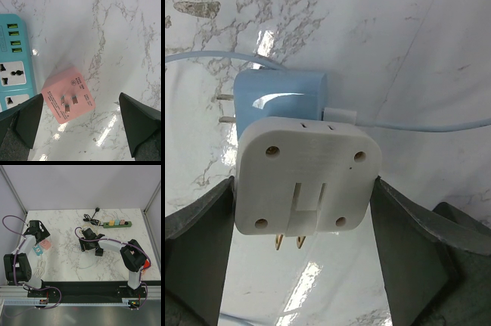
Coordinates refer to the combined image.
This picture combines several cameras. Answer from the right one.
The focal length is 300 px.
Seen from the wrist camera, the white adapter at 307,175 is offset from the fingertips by 0.2 centimetres right.
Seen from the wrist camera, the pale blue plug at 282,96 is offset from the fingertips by 0.9 centimetres left.
